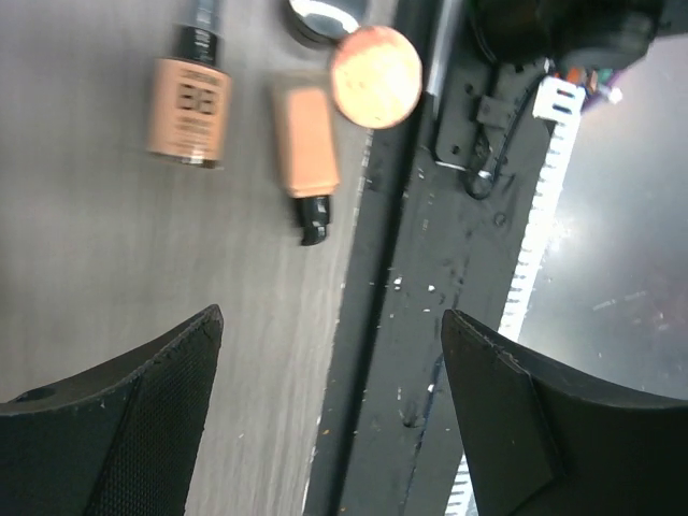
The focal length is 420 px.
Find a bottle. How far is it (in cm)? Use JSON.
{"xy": [191, 91], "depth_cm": 21.1}
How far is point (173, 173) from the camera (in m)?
0.251
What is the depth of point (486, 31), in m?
0.262
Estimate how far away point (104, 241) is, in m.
0.249
